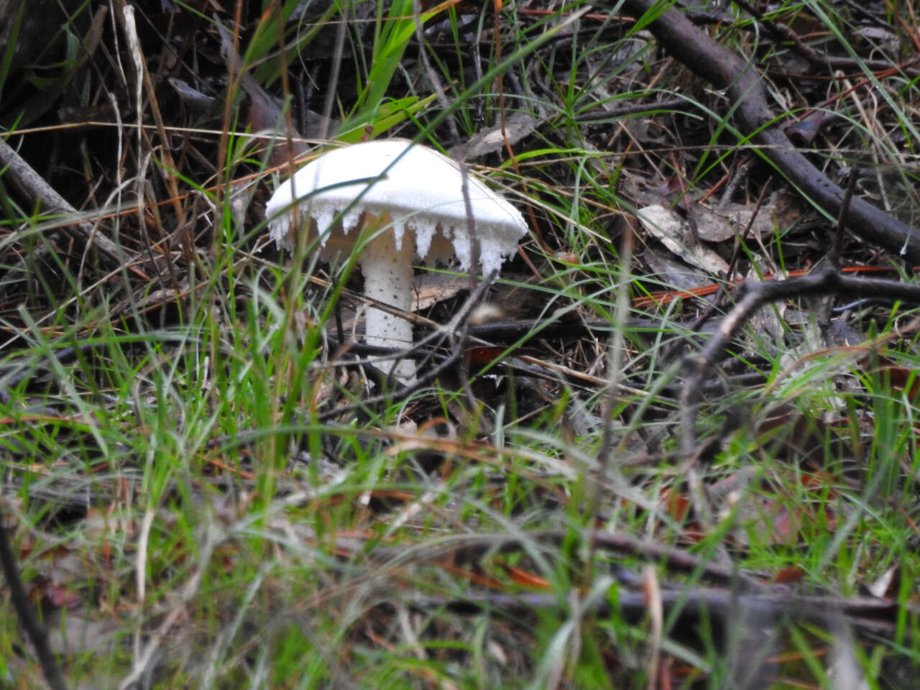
[INFO] required jaw opening for the mushroom stem at <391, 292>: 0.7 in
[INFO] the white mushroom at <394, 223> physical width: 3.6 in
[INFO] the dead leaf at <680, 238> width across: 0.6 in
